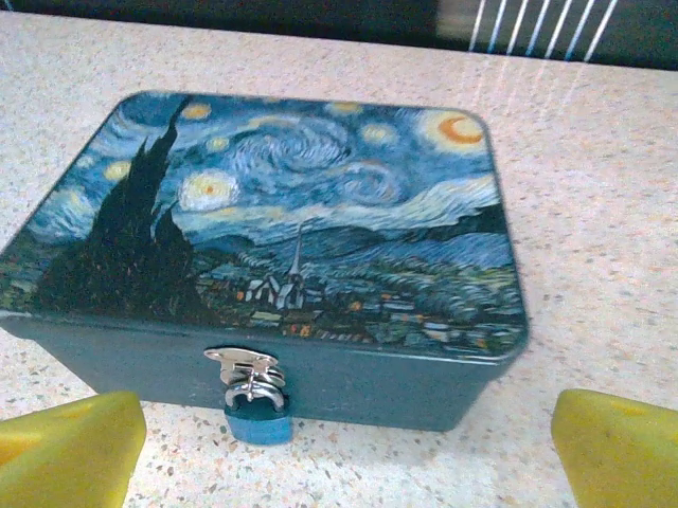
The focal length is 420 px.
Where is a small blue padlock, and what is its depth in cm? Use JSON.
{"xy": [257, 404], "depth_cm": 15.6}
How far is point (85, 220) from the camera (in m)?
0.149
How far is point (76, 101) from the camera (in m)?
0.334
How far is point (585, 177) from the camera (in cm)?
28.4
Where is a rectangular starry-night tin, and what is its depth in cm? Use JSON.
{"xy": [325, 237], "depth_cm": 14.5}
